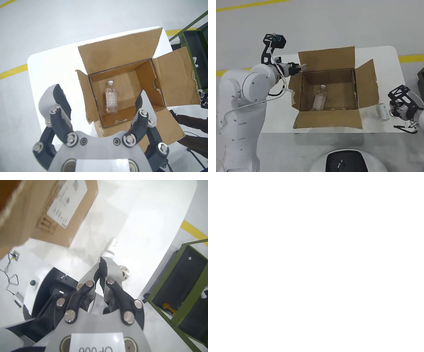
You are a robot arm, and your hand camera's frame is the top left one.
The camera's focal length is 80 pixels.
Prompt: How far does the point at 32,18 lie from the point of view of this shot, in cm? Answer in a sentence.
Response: The point at 32,18 sits 115.5 centimetres from the camera.

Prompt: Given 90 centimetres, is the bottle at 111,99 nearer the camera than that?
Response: Yes

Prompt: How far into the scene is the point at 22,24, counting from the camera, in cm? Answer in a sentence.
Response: The point at 22,24 is at a depth of 113.6 centimetres.

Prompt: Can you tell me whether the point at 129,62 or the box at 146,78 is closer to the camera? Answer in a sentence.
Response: In this photo, of the point at 129,62 and the box at 146,78, the one closer to the camera is the point at 129,62.

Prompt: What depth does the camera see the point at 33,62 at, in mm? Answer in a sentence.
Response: The point at 33,62 has a depth from the camera of 483 millimetres.

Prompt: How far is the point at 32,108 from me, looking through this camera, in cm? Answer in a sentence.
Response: In this image, the depth of the point at 32,108 is roughly 102.9 centimetres.

